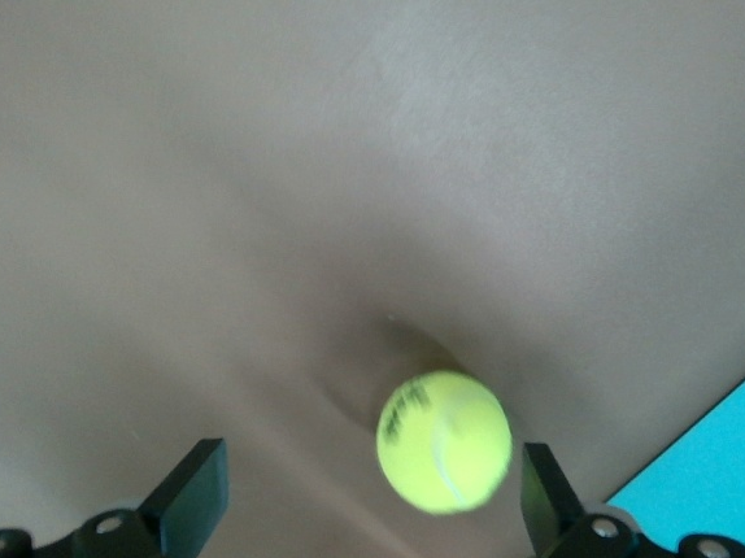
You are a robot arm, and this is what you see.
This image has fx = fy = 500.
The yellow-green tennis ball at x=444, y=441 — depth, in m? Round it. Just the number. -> 0.23
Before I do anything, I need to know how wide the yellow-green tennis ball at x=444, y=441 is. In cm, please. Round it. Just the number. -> 6
